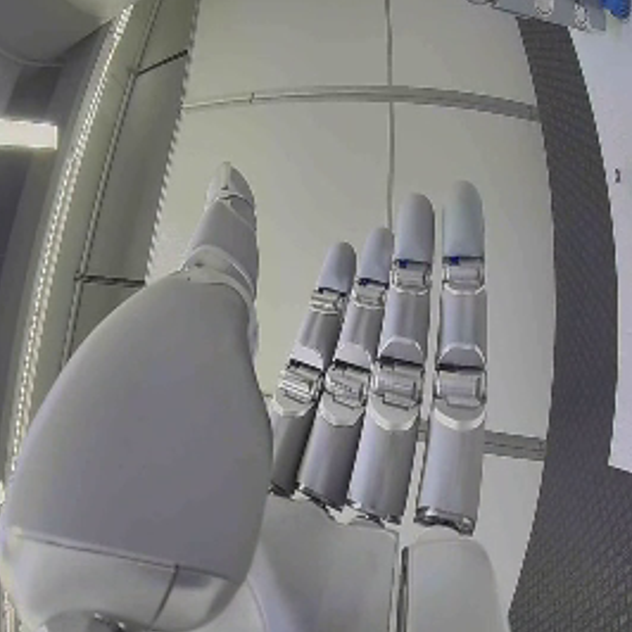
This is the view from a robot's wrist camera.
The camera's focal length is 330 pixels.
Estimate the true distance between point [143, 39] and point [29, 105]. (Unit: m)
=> 0.91 meters.
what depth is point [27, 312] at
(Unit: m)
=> 1.11 meters.
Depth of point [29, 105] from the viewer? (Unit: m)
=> 1.20 meters.
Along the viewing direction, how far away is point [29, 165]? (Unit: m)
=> 1.25 meters.
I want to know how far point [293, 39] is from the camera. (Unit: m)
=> 1.13 meters.
